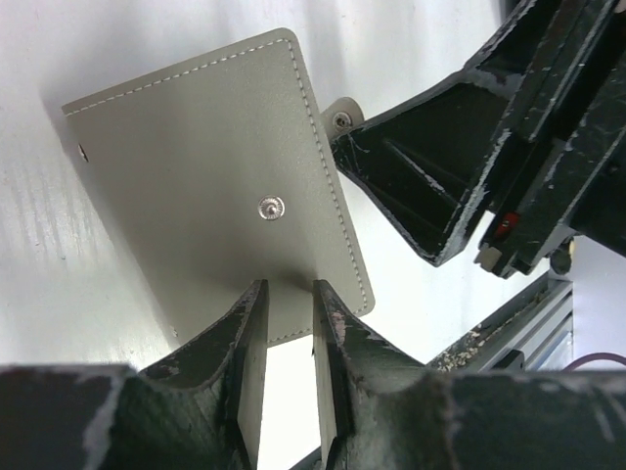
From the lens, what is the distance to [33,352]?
0.443 ft

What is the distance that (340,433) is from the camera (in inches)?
2.53

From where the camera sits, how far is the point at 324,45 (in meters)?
0.227

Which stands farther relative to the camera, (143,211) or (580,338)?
(580,338)

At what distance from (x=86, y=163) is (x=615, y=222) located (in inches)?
6.70

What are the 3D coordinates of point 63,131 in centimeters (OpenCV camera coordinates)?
(-8.5, -3.5, 13.9)

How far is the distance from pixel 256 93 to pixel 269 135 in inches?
0.56

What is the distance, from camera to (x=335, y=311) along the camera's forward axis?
0.358 feet

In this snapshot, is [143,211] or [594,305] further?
[594,305]

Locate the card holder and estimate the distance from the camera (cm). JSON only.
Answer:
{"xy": [206, 186], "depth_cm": 14.4}

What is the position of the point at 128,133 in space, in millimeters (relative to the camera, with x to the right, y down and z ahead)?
(-60, -33, 134)

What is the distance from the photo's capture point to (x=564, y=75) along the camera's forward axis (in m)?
0.109

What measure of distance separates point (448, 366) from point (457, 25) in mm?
269

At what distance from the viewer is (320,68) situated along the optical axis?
0.225 m

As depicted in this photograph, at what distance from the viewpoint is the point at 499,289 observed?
414 millimetres

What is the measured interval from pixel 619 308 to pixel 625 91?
576 millimetres

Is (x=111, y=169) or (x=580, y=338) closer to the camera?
(x=111, y=169)

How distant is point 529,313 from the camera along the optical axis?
47.9cm
